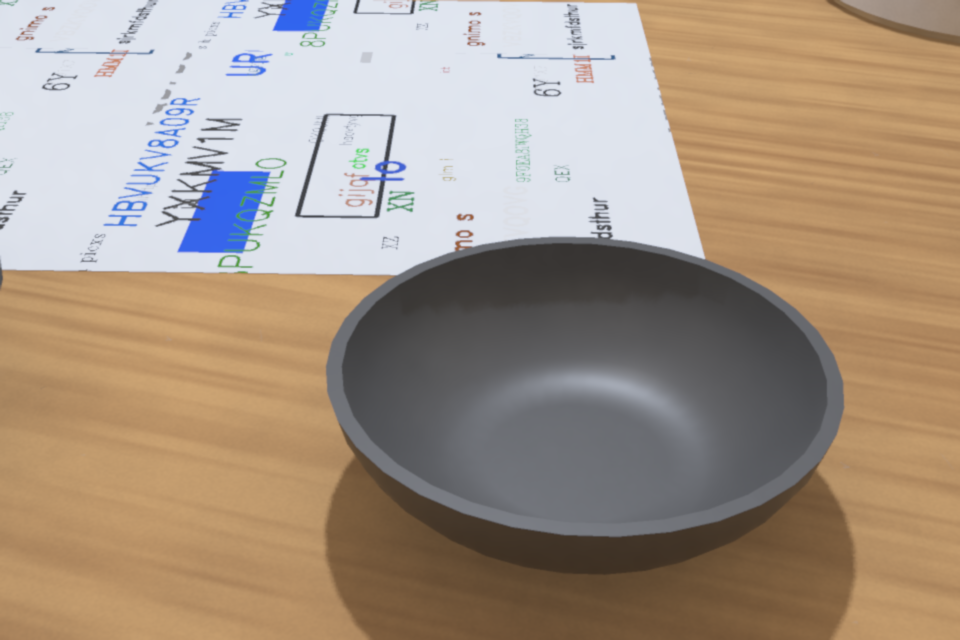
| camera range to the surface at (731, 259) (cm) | 33.0 |
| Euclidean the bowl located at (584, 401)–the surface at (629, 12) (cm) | 25.9 |
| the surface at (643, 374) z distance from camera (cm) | 27.5 |
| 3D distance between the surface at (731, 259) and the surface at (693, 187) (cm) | 4.1 |
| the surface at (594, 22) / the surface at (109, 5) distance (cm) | 18.8 |
